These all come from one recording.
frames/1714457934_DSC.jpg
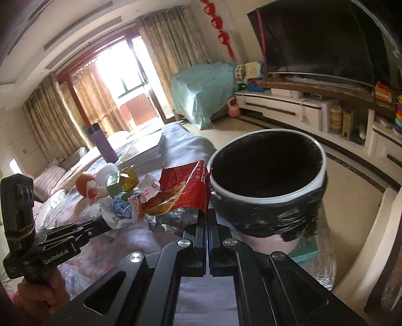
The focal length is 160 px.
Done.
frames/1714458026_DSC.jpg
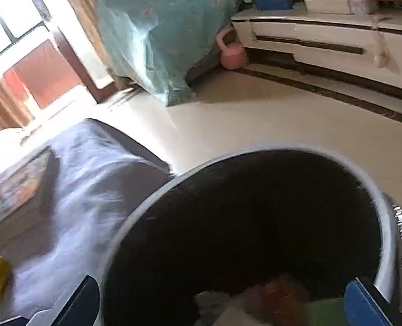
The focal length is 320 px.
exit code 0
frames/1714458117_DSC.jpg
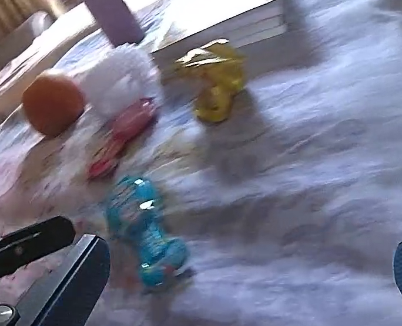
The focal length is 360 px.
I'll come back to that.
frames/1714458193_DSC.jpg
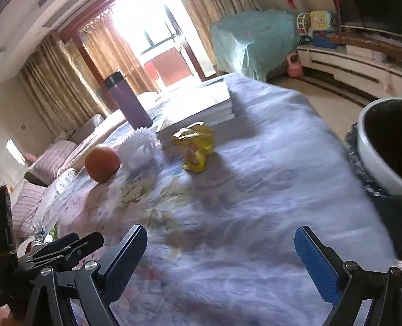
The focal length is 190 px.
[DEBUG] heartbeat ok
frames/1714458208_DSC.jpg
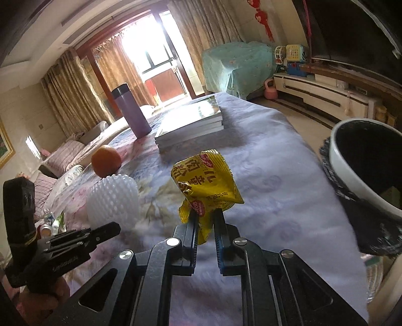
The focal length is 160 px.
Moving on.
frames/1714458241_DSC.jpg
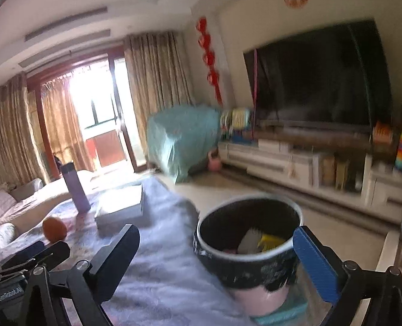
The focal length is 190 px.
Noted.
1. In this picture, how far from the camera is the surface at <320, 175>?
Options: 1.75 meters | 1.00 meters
1.00 meters
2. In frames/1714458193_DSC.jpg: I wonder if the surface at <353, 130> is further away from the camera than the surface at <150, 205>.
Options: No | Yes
No
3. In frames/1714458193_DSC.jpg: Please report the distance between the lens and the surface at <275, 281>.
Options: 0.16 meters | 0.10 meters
0.10 meters
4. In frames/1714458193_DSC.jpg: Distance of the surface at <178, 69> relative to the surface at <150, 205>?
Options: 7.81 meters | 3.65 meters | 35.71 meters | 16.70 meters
3.65 meters
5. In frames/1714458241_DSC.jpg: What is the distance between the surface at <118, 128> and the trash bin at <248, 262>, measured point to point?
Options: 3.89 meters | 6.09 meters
3.89 meters
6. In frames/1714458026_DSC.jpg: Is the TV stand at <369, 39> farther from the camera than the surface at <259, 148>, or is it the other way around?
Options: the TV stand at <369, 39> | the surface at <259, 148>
the TV stand at <369, 39>
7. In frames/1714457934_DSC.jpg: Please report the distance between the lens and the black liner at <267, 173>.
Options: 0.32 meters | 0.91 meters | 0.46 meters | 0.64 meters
0.32 meters
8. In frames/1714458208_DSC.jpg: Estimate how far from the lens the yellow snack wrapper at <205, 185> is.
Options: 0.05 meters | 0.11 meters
0.11 meters
